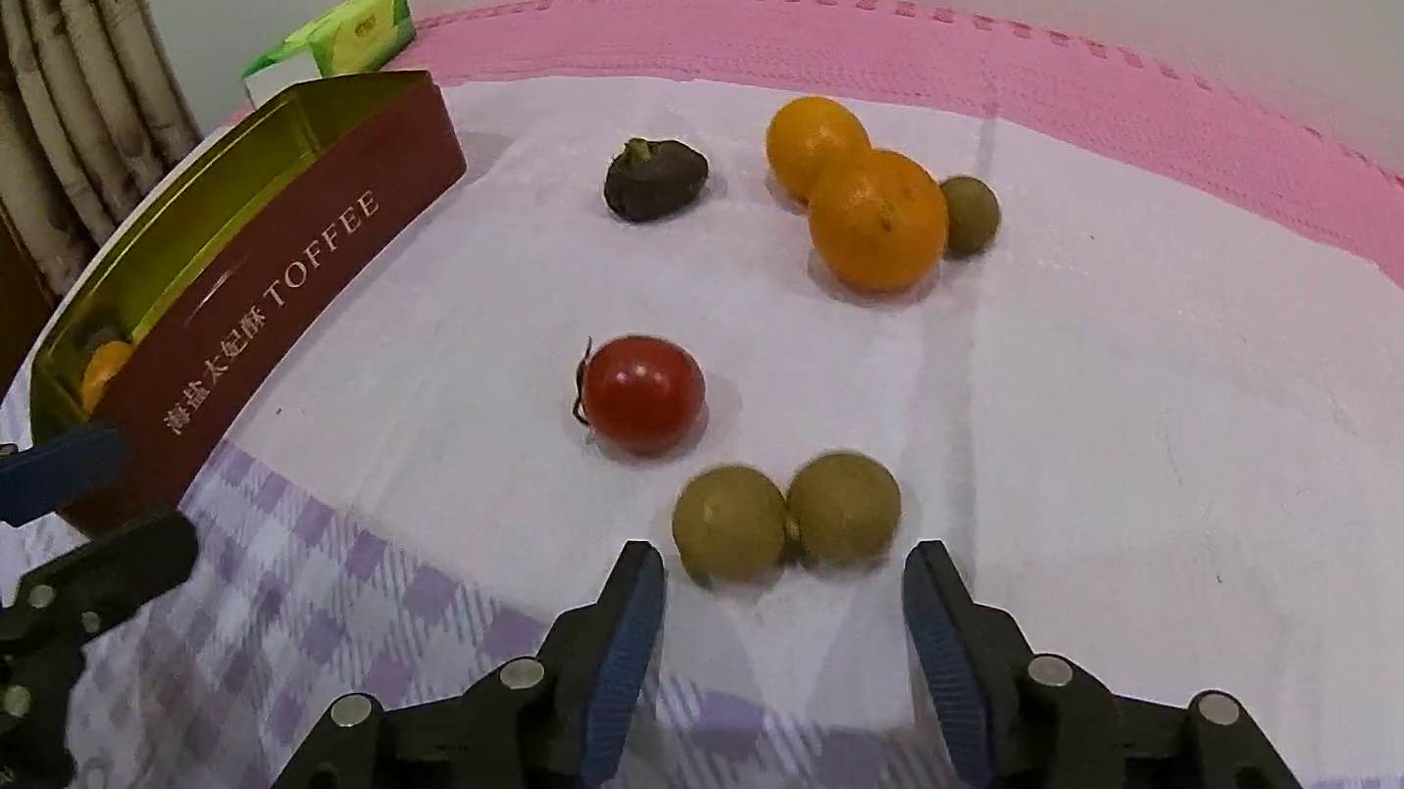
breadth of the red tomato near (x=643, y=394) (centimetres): 3
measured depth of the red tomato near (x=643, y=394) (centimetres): 13
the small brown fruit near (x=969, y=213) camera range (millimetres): 172
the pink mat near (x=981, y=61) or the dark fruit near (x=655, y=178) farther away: pink mat
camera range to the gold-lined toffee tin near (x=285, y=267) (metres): 0.16
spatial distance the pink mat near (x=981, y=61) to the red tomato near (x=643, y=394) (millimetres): 276
